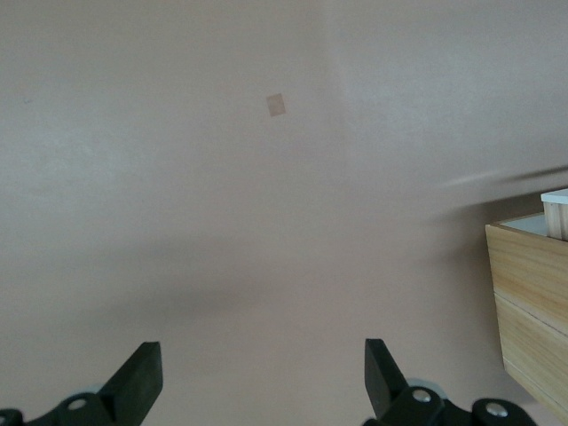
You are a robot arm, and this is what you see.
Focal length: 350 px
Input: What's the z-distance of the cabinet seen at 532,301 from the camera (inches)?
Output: Maybe 18.0 inches.
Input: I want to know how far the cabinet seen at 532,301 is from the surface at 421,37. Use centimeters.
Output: Straight line: 40.0 centimeters.
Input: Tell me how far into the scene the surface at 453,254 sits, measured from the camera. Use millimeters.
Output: The depth is 548 millimeters.
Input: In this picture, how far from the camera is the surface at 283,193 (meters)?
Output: About 0.531 meters from the camera.
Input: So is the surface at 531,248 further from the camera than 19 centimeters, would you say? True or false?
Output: true
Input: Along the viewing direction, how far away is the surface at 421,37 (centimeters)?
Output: Maybe 49.7 centimeters.
